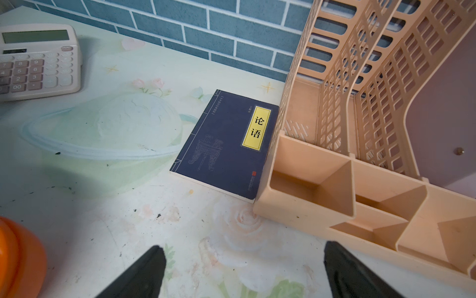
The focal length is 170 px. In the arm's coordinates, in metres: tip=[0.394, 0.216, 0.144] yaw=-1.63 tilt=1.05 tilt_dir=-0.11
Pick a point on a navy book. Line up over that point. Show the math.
Navy book: pixel (222, 155)
Going straight down, the gripper lands at: (230, 262)
Error right in the image ≈ -0.019 m
Error up in the image ≈ 0.136 m
Image right, in the arm's axes = (cos(yaw), sin(yaw)) = (cos(-1.63), sin(-1.63)) = (-0.059, -0.998)
Image up, in the arm's axes = (-sin(yaw), cos(yaw)) = (0.998, -0.059)
Move = error right · image right + error up · image up = -0.019 · (-0.059, -0.998) + 0.136 · (0.998, -0.059) = (0.137, 0.011) m
Target = tip + move = (0.394, 0.216) + (0.137, 0.011) = (0.531, 0.227) m
Distance to move = √(0.137² + 0.011²) = 0.137 m
Lined up already (within 0.02 m)? 0.137 ≥ 0.02, so no
